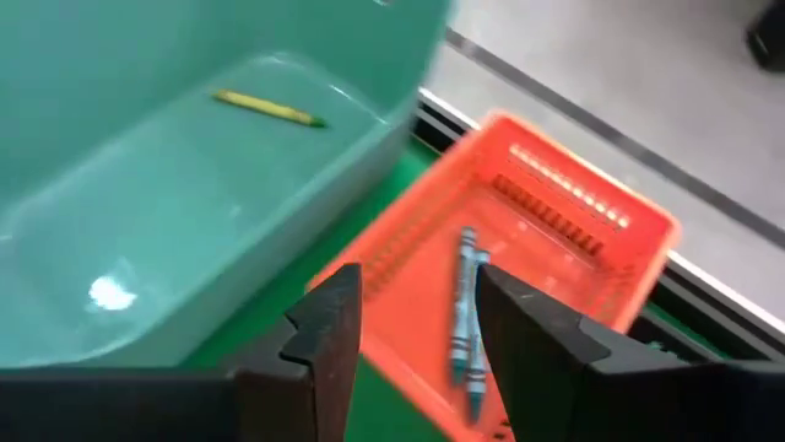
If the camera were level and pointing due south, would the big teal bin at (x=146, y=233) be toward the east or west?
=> east
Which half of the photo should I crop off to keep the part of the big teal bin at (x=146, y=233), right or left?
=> right
